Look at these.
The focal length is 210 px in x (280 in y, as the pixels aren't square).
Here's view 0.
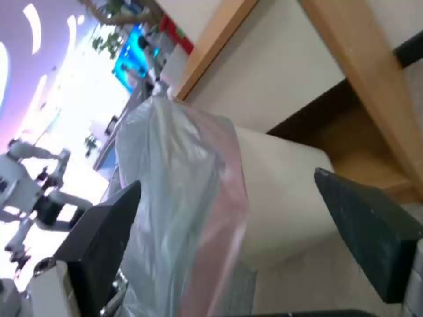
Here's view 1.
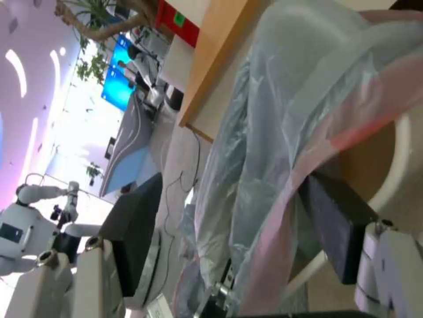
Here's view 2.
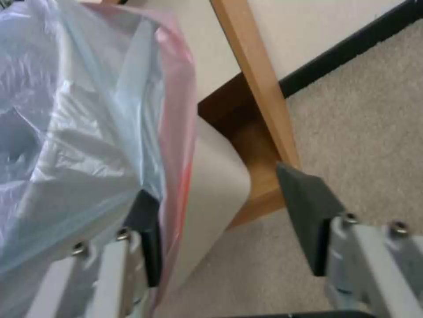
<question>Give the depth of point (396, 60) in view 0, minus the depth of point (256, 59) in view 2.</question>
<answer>11.0 cm</answer>
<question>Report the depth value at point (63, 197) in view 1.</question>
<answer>159.9 cm</answer>
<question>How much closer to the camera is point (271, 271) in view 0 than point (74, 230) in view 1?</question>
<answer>90.0 cm</answer>
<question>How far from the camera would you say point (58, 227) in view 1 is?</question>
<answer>147.2 cm</answer>
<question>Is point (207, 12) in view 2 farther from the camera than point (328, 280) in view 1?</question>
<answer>No</answer>
